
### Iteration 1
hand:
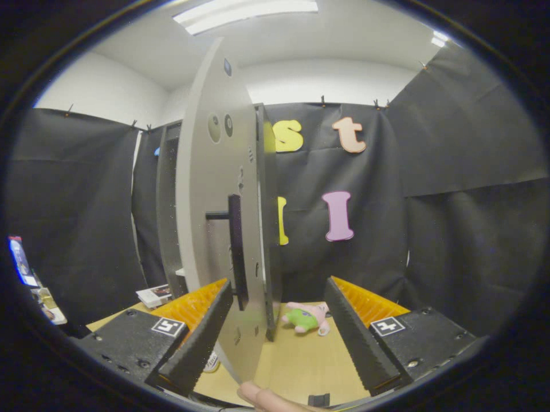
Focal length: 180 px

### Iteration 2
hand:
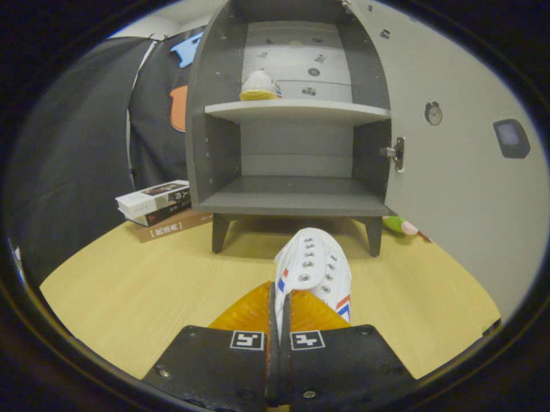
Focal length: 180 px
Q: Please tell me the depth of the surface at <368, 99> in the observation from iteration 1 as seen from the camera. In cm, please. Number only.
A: 105.1

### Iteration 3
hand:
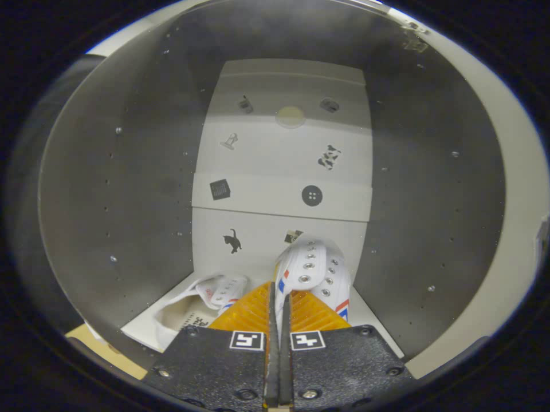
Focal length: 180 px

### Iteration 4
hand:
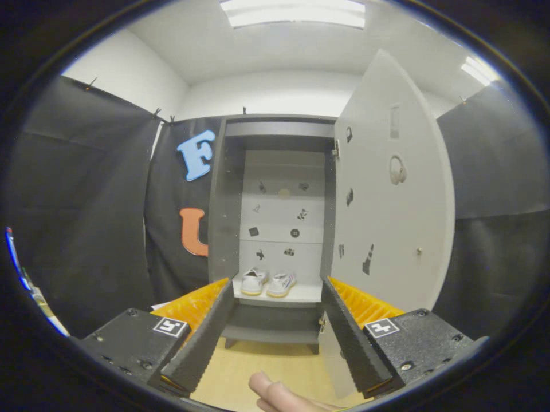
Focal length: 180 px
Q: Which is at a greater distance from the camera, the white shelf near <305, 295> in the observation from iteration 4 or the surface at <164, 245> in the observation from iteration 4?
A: surface at <164, 245> in the observation from iteration 4
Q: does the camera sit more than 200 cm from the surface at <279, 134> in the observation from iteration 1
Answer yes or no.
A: No
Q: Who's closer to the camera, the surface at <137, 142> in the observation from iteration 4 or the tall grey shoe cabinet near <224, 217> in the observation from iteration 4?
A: tall grey shoe cabinet near <224, 217> in the observation from iteration 4
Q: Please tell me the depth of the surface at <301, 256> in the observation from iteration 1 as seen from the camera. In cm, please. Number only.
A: 98.2
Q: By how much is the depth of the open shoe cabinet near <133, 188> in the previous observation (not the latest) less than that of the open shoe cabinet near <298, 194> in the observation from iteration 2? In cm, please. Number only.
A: 20.5
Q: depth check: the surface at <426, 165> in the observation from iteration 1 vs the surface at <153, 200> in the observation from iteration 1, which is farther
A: surface at <153, 200> in the observation from iteration 1
